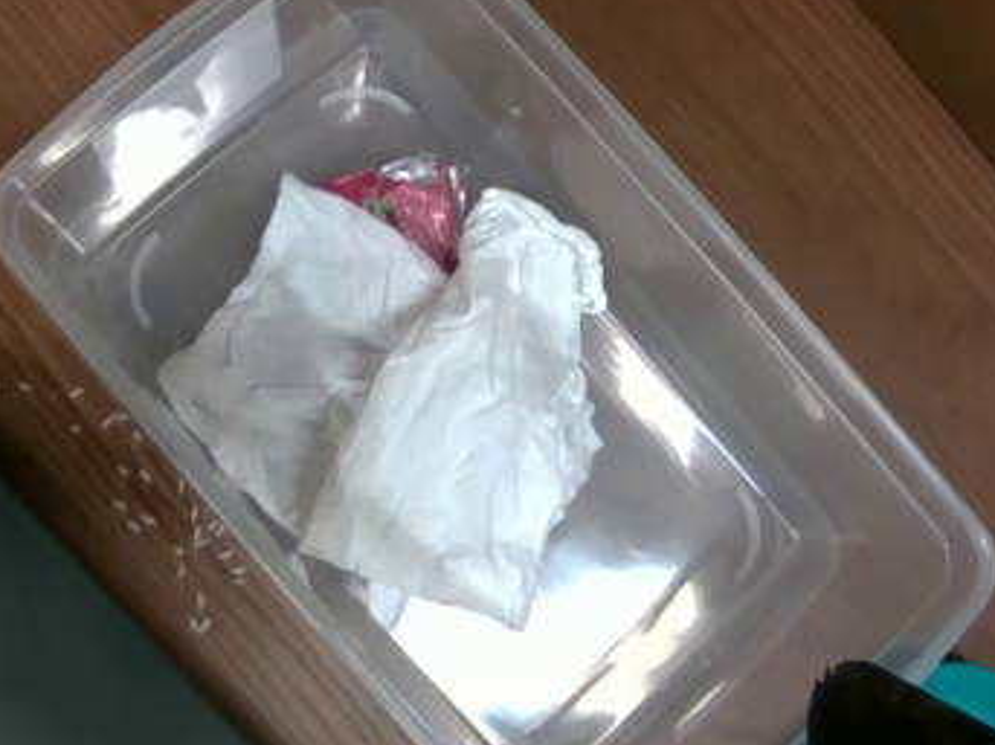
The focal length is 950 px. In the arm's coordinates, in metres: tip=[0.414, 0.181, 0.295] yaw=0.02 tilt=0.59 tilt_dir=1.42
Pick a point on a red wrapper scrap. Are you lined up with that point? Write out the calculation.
Red wrapper scrap: pixel (407, 201)
Going straight down, the gripper lands at: (289, 547)
Gap right in the picture ≈ 0.048 m
Gap up in the picture ≈ 0.135 m
Picture right, in the arm's axes = (cos(yaw), sin(yaw)) = (cos(0.02), sin(0.02)) = (1.000, 0.020)
Picture up, in the arm's axes = (-sin(yaw), cos(yaw)) = (-0.020, 1.000)
Move = gap right × picture right + gap up × picture up = 0.048 × (1.000, 0.020) + 0.135 × (-0.020, 1.000) = (0.045, 0.136) m
Goal = tip + move = (0.414, 0.181) + (0.045, 0.136) = (0.459, 0.317) m
Length of the move = √(0.045² + 0.136²) = 0.143 m
Lined up (within 0.02 m)? 0.143 ≥ 0.02, so no
